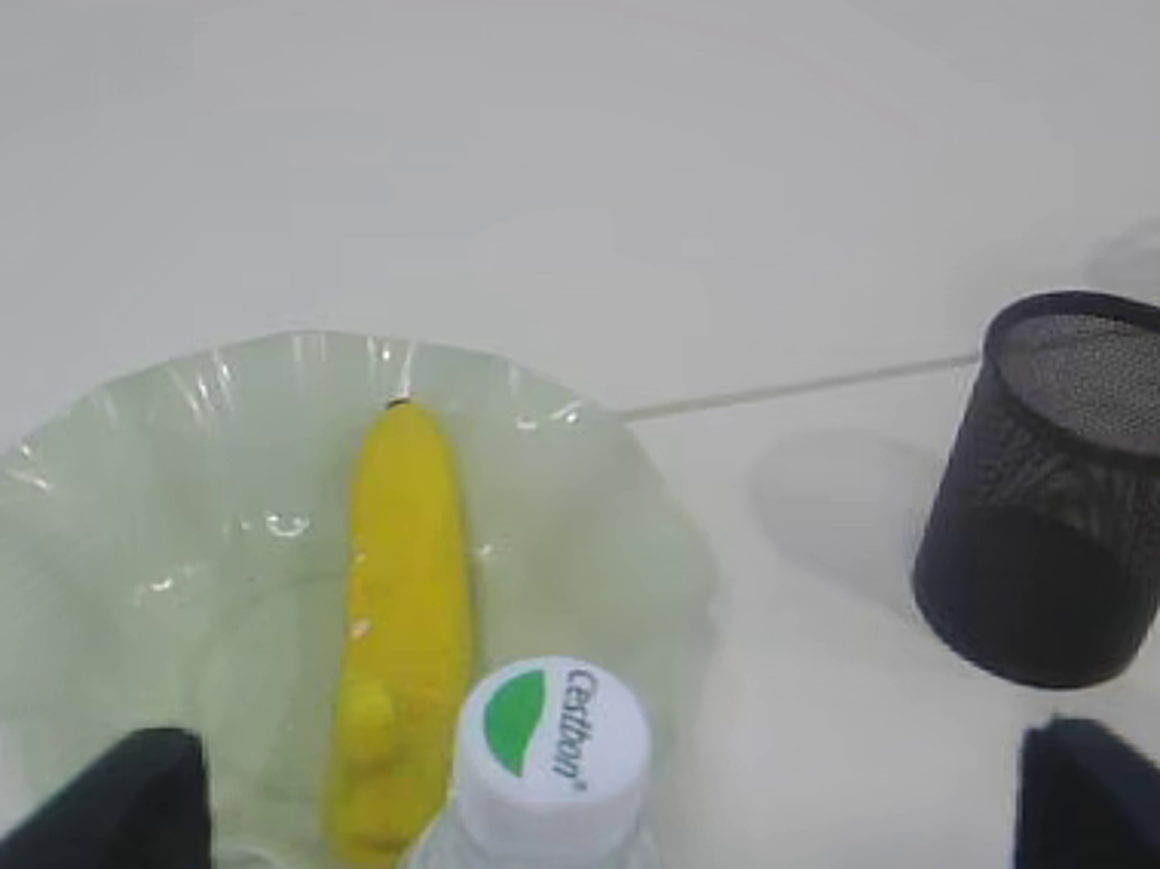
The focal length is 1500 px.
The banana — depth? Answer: Depth: 43.6cm.
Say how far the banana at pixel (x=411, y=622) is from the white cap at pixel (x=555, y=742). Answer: I'd say 20.1cm.
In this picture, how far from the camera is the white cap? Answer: The camera is 24.0cm from the white cap.
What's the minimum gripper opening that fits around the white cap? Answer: Around 3.0cm across.
